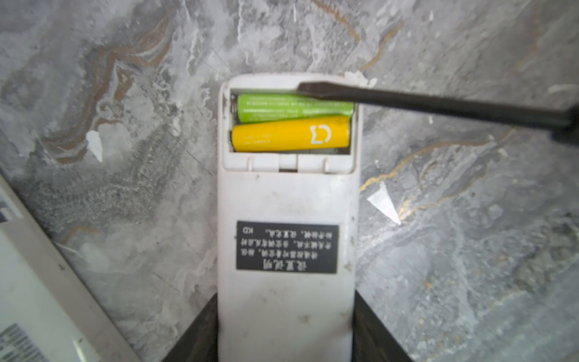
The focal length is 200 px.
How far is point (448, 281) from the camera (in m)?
0.09
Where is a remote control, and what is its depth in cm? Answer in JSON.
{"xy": [286, 194], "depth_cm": 7.3}
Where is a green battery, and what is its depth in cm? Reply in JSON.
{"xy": [294, 107], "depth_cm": 7.3}
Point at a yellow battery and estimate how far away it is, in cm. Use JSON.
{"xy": [291, 135], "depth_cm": 7.2}
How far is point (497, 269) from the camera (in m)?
0.09
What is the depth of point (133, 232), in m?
0.10
